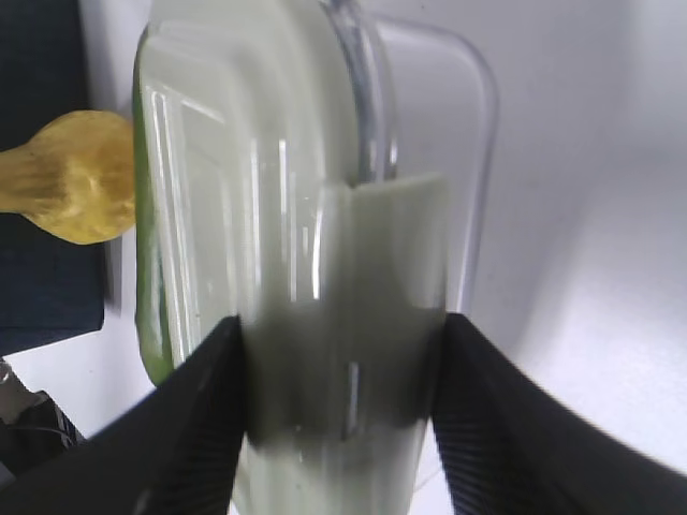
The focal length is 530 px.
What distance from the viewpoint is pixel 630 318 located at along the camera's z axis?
0.461 ft

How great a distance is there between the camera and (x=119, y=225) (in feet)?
0.950

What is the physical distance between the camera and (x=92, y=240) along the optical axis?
0.965 ft

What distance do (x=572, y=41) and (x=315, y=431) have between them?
11.8cm

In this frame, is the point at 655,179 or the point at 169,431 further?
the point at 655,179

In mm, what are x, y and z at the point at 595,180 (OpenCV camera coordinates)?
(67, -15, 142)

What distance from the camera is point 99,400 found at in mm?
415

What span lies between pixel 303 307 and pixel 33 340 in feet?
1.076

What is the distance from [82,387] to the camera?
43.6 cm

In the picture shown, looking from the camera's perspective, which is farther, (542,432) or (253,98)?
(253,98)

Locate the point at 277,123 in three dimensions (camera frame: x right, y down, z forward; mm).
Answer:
(-13, -21, 96)

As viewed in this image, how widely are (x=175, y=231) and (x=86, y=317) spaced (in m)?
0.268

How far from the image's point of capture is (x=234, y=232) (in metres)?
0.117

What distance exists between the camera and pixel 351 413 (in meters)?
0.100

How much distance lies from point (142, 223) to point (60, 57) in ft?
0.616

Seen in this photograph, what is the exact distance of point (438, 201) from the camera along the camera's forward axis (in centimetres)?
9.3

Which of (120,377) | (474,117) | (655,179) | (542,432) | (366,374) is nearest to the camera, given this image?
(542,432)

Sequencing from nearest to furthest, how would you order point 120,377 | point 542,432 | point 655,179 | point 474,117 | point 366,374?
point 542,432, point 366,374, point 655,179, point 474,117, point 120,377

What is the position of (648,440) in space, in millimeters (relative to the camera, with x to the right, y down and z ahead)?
(81, 54, 141)

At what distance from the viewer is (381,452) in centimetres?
10.4

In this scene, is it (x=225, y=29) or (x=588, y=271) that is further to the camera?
(x=588, y=271)

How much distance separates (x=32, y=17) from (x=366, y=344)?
34.3 cm

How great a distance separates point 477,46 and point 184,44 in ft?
0.286
